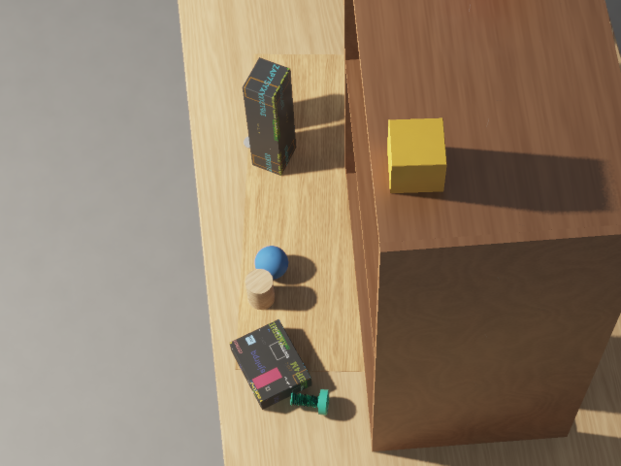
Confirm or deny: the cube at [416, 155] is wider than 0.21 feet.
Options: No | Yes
No
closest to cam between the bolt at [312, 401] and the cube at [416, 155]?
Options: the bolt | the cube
the cube
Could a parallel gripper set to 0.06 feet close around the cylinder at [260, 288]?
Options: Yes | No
No
